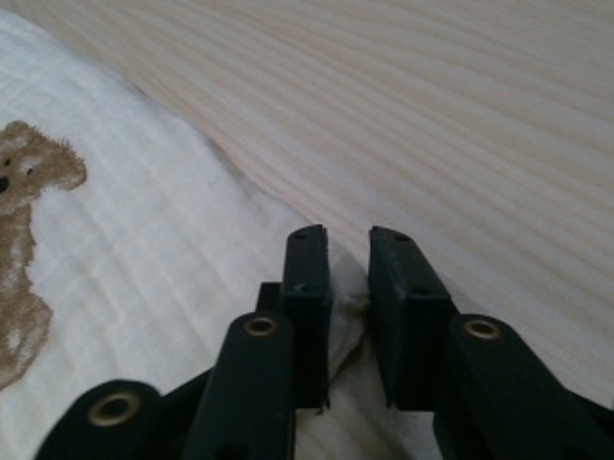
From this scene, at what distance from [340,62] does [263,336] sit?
0.426ft

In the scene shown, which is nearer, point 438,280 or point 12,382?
point 438,280

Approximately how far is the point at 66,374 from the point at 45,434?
0.046 ft

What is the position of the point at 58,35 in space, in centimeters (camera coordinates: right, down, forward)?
(-11.0, -8.7, 18.3)

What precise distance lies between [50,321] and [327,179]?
9.0 centimetres

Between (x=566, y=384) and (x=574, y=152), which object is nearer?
(x=566, y=384)

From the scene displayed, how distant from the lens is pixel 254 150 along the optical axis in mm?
143

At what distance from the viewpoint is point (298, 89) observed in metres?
0.157

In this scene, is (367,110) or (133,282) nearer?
(133,282)

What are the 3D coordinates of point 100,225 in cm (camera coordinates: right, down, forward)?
(-6.5, -0.2, 13.0)

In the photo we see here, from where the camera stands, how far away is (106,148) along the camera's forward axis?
146 mm

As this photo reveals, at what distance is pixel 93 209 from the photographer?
0.133m

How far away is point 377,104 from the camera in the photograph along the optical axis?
0.151 metres

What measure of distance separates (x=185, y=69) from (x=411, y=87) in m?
0.089

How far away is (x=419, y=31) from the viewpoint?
0.559 feet

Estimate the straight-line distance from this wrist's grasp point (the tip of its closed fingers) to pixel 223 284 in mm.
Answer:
33

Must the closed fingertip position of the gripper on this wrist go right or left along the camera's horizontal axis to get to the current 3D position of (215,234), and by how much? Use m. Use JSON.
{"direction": "left", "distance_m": 0.032}

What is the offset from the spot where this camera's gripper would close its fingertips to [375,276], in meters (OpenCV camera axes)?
(0.006, 0.003, -0.025)

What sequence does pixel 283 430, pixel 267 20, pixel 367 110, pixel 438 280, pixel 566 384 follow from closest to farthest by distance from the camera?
pixel 283 430
pixel 438 280
pixel 566 384
pixel 367 110
pixel 267 20

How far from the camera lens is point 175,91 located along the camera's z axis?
0.160 m

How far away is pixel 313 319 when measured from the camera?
7.2 centimetres

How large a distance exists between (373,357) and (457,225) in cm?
5.6

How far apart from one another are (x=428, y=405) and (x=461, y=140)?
0.311ft

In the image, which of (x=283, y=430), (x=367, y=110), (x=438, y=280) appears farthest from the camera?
(x=367, y=110)

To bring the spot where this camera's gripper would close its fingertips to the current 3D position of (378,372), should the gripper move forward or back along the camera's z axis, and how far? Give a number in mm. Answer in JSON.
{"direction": "back", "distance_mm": 25}

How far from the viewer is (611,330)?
10.5cm

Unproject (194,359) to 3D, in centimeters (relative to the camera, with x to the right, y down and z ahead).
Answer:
(-2.3, 2.7, 8.5)
